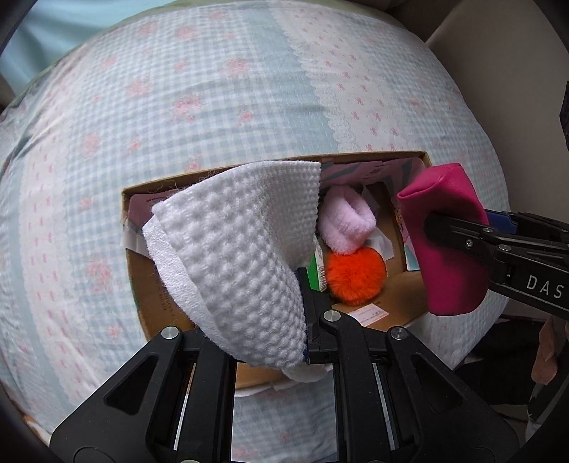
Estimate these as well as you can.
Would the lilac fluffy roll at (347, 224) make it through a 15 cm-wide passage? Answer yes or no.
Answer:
Yes
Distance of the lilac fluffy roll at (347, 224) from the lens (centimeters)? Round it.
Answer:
23 cm, roughly.
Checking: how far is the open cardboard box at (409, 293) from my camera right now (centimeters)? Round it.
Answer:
It's 22 cm away.
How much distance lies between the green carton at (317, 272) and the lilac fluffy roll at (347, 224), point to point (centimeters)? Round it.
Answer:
They're about 6 cm apart.
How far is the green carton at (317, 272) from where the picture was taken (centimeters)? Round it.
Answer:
23 cm from the camera.
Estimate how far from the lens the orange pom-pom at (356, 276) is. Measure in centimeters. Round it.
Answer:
Close to 23 cm.
